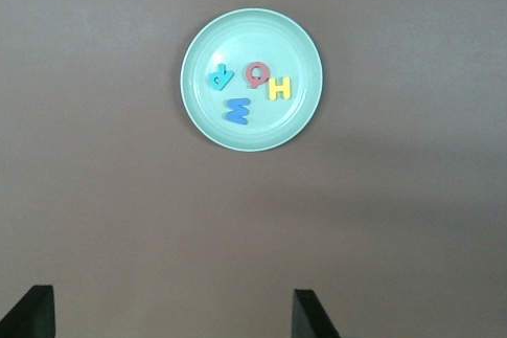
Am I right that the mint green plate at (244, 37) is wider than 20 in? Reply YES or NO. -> NO.
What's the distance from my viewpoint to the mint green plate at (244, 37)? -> Approximately 22.8 in.
